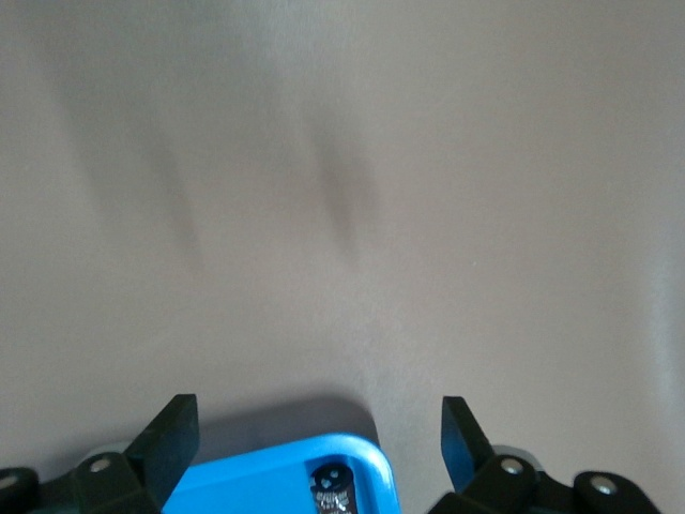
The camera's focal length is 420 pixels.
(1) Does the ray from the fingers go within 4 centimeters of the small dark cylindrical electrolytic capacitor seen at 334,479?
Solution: no
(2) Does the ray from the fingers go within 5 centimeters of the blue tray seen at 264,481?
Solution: no
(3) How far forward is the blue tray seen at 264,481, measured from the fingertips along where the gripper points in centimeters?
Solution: 11.0 centimeters
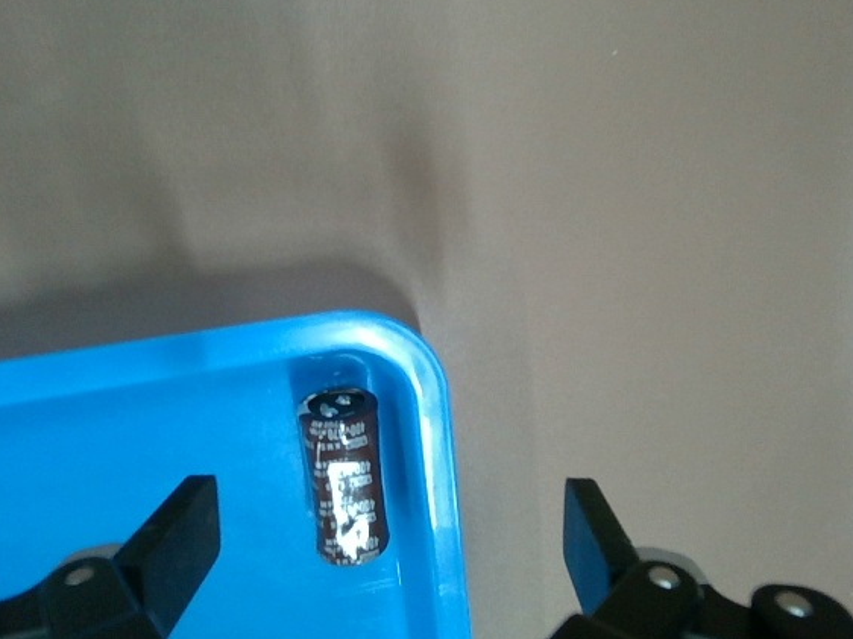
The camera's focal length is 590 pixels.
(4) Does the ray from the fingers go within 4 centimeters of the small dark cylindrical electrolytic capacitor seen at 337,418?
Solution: yes
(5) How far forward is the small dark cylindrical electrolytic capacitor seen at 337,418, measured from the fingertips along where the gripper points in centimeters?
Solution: 4.1 centimeters
